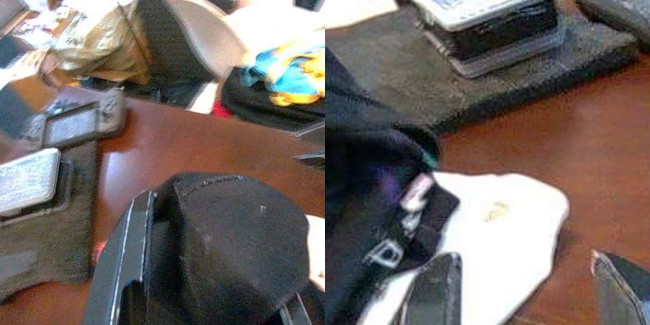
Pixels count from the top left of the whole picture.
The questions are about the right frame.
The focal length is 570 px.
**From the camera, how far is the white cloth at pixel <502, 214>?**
0.279 m

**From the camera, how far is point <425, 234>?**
0.237 m

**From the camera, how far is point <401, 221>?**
0.230 m

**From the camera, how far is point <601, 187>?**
0.311 m

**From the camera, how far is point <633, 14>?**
0.447 m

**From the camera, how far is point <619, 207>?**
0.292 m

